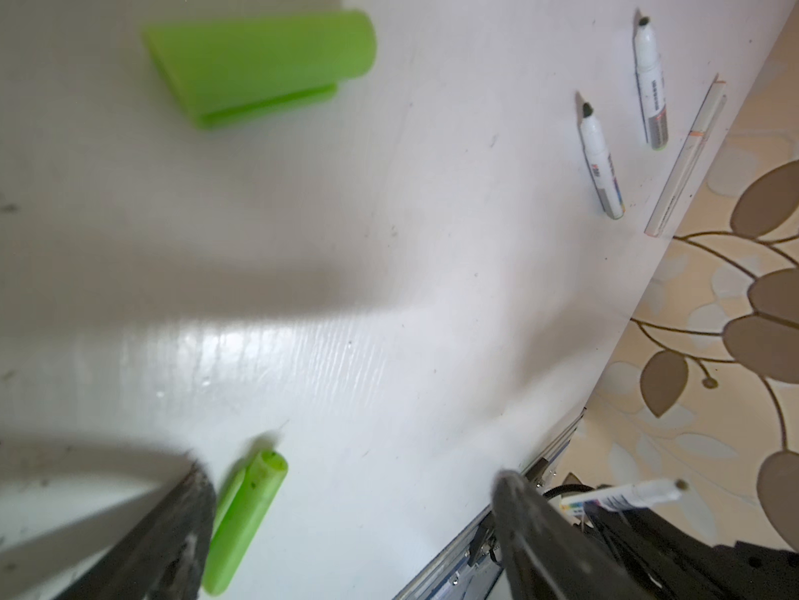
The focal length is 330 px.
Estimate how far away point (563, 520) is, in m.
0.072
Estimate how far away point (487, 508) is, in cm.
38.9
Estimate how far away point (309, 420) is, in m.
0.117
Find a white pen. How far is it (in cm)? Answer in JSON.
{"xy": [597, 151], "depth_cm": 17.2}
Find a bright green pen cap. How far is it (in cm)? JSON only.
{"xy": [241, 69], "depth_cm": 5.6}
